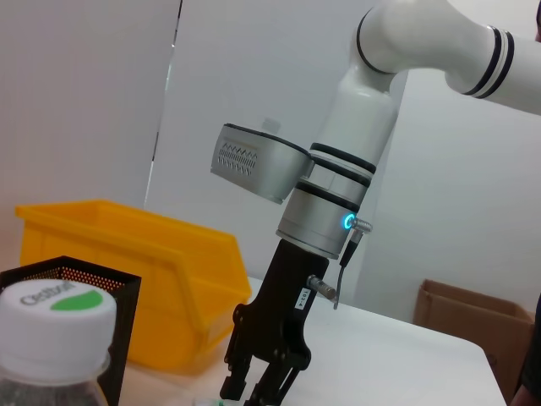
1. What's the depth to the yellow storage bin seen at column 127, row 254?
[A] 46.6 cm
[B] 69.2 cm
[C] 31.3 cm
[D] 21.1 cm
[A] 46.6 cm
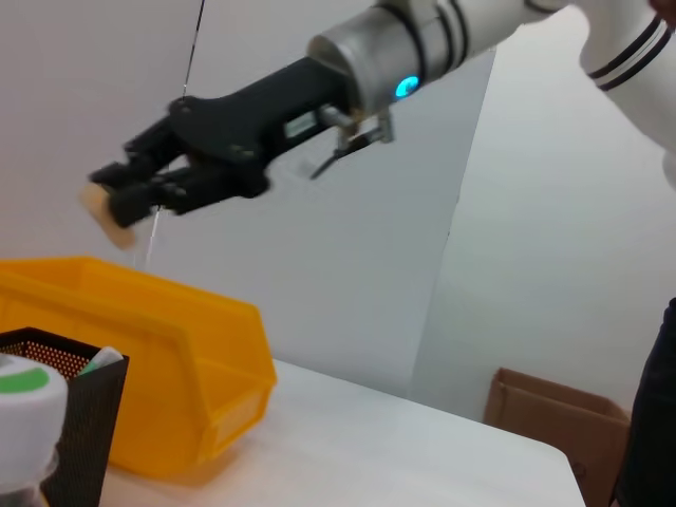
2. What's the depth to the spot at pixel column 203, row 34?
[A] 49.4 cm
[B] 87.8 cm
[B] 87.8 cm
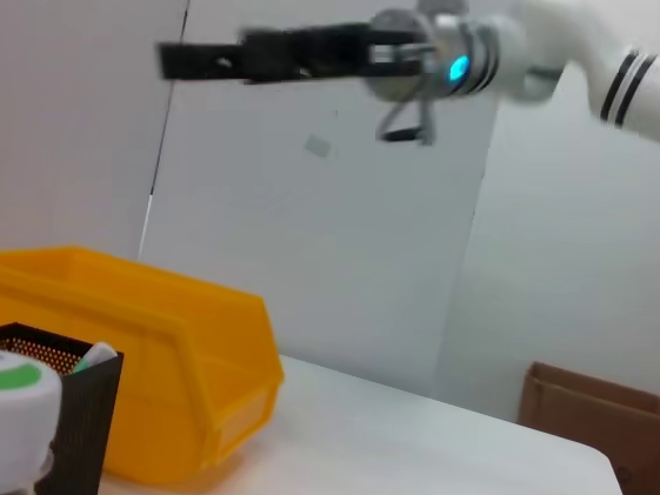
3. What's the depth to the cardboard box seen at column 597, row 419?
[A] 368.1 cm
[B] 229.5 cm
[B] 229.5 cm
